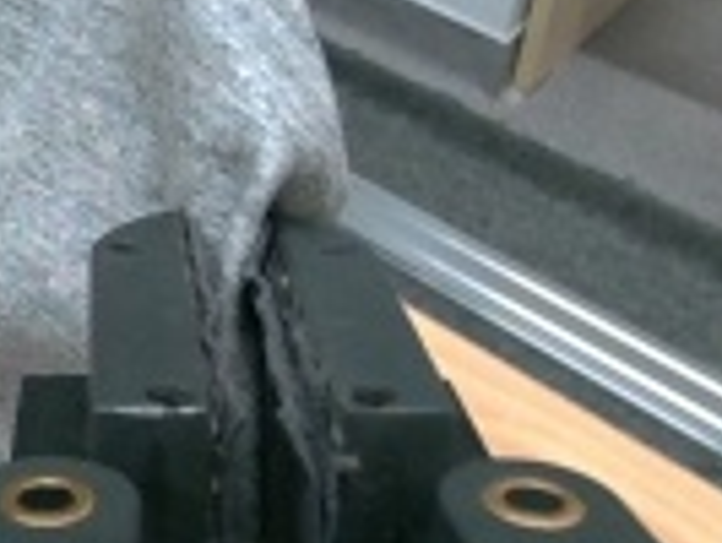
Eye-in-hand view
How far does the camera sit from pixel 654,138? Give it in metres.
Close to 1.499 m.
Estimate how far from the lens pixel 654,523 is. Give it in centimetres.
About 40.0 cm.
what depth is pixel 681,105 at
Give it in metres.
Looks like 1.551 m.
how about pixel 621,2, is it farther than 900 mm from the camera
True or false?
True.
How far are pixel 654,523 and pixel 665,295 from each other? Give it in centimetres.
I get 93.7 cm.
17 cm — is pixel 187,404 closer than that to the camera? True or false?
True.
